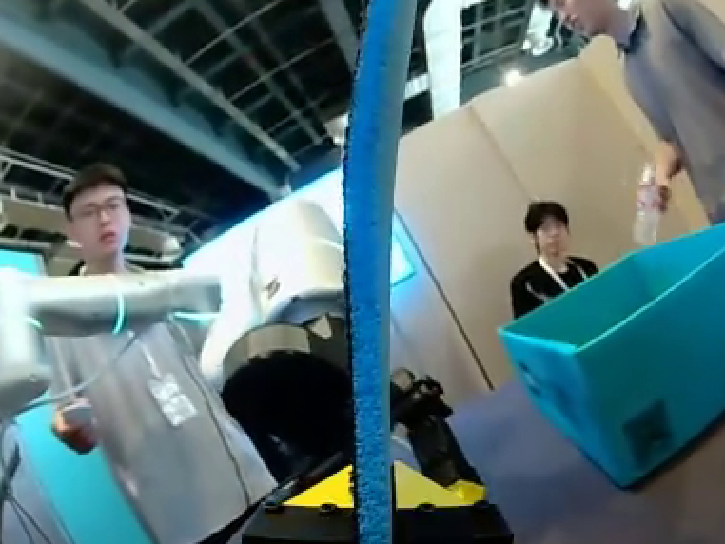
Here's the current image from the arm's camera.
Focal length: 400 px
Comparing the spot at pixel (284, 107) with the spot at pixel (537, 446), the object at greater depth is the spot at pixel (284, 107).
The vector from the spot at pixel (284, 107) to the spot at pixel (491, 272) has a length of 4.69 metres.
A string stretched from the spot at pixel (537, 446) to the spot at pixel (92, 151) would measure 5.55 metres.
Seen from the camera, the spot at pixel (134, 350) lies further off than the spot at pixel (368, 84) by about 0.73 metres.
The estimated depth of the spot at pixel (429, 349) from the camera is 1.97 metres.
